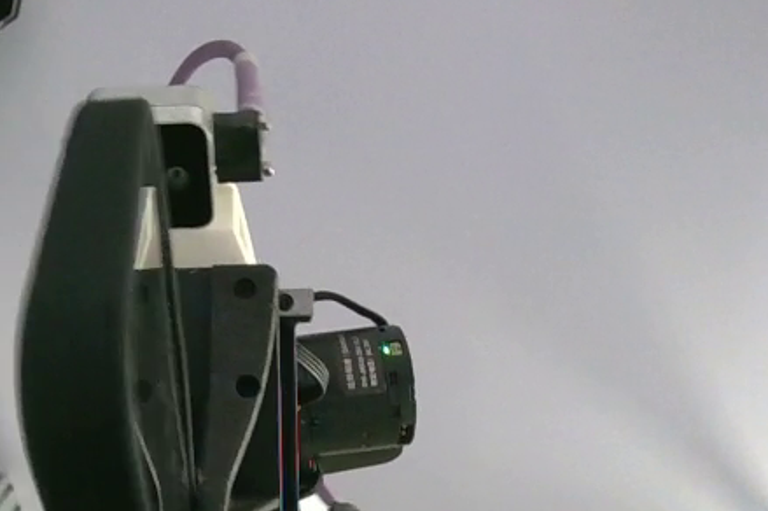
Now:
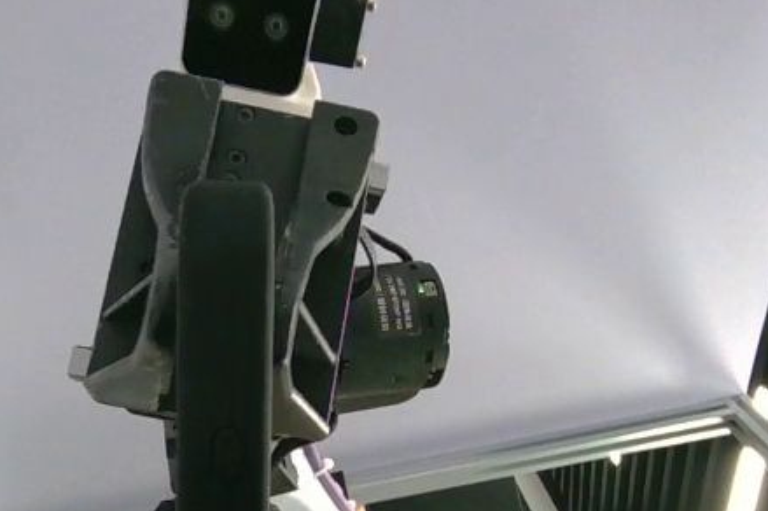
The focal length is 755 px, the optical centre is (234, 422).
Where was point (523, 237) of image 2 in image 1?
[575, 384]
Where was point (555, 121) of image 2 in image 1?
[596, 285]
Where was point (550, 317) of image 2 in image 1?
[605, 459]
